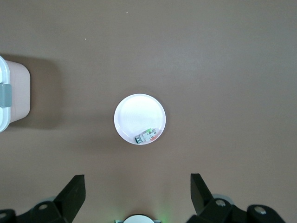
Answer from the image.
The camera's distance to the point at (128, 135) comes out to 66.1 cm.
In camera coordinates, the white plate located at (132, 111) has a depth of 65.1 cm.
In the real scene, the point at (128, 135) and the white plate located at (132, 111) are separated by 9.1 cm, point to point.
